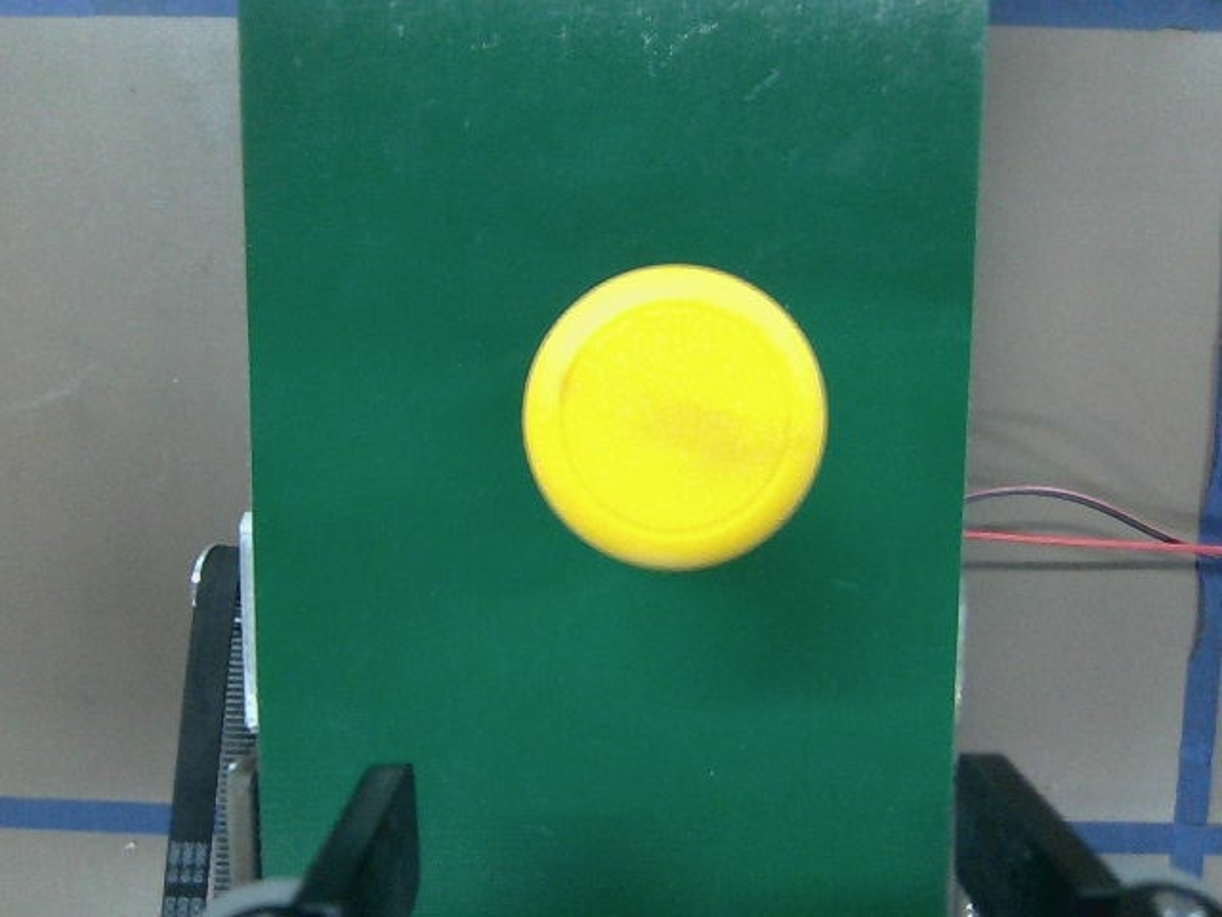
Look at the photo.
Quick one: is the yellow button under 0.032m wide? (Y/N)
N
